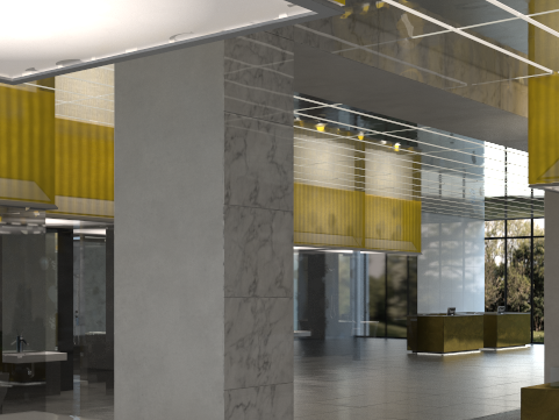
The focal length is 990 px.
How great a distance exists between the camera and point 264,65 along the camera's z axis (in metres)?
11.6

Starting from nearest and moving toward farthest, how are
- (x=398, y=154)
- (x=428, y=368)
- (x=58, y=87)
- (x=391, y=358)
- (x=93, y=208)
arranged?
(x=58, y=87) < (x=93, y=208) < (x=398, y=154) < (x=428, y=368) < (x=391, y=358)

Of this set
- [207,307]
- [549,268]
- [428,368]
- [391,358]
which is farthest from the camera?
[391,358]

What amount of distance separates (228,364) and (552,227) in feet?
45.7

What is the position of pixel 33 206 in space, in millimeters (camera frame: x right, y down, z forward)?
(-4177, -86, 16591)

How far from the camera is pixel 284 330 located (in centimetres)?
1167

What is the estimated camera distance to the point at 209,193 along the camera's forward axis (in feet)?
35.9

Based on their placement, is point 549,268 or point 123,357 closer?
point 123,357

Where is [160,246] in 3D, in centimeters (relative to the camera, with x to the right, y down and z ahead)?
(-134, 40, 1127)

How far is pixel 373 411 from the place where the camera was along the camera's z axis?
813 inches

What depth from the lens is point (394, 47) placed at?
46.6 feet

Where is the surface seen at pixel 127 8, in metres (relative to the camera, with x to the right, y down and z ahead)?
(-0.93, -1.23, 6.12)

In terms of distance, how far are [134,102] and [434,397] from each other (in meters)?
14.3

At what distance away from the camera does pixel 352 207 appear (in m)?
35.3

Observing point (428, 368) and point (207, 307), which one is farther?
point (428, 368)

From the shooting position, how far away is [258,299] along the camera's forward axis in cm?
1128

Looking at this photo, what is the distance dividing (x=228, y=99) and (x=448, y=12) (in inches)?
143

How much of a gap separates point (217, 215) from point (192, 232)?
0.39m

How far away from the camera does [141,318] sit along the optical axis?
37.3ft

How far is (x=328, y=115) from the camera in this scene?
20.4m

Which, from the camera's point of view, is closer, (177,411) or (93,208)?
(177,411)

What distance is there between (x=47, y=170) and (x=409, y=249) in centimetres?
2417

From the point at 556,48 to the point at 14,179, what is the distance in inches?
334
